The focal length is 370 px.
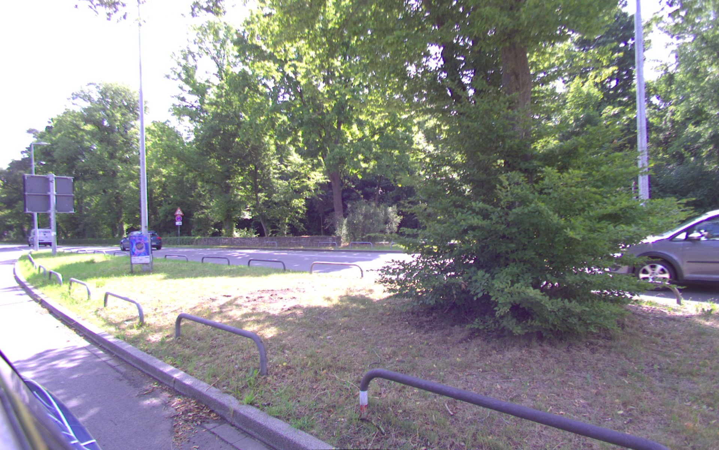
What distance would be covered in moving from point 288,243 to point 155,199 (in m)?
26.0

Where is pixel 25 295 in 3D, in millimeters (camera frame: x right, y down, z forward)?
(-8296, 1758, 9443)

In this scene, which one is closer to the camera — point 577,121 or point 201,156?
point 577,121

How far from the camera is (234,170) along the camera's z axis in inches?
1252

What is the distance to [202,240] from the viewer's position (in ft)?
117

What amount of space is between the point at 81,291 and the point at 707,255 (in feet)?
42.7

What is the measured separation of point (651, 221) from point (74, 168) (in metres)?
64.2

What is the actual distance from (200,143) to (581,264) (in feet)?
100

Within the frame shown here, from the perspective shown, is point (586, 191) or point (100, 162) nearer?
point (586, 191)

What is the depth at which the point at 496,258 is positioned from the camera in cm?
437

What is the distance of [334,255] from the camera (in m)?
19.1

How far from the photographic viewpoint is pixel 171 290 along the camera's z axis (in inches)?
327

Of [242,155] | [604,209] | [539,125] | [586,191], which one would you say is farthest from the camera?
[242,155]

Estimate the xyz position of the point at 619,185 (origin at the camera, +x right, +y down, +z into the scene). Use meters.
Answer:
(2.93, -0.41, 4.14)

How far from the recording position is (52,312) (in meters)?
7.08

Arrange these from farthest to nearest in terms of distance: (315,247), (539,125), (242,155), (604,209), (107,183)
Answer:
(107,183)
(242,155)
(315,247)
(539,125)
(604,209)

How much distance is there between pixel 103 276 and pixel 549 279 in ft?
39.3

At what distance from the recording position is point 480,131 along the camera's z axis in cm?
462

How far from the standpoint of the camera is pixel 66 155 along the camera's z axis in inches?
1890

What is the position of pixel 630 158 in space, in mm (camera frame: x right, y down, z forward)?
(3249, -743, 4385)

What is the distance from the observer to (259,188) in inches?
1334

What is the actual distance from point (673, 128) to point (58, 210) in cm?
4752
